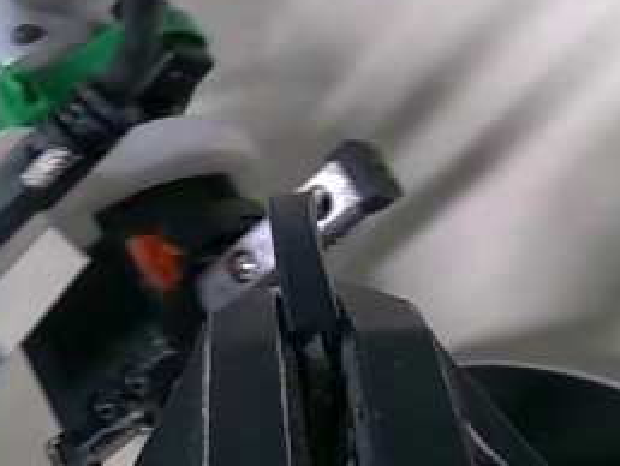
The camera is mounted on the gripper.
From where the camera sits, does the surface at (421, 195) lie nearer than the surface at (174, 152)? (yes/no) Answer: No
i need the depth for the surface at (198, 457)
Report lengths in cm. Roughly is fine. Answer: 7 cm
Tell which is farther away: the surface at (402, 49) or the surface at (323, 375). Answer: The surface at (402, 49)
